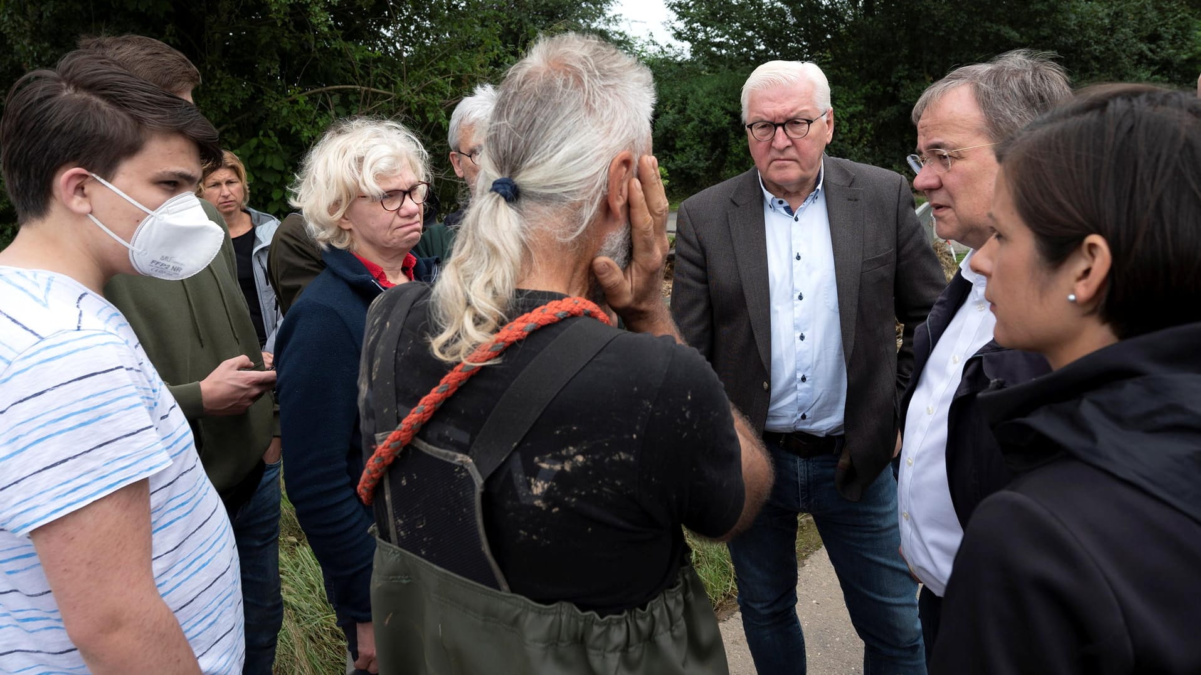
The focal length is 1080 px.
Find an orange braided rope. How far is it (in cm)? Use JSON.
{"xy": [461, 377], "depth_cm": 113.7}
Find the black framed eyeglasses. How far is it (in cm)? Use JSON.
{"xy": [938, 157], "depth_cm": 167.5}
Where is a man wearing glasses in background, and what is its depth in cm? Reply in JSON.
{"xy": [811, 359], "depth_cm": 200.4}
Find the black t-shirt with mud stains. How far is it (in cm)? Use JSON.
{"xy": [593, 463], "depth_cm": 111.6}
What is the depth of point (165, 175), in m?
1.400
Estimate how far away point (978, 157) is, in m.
1.623
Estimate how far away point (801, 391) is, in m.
2.008
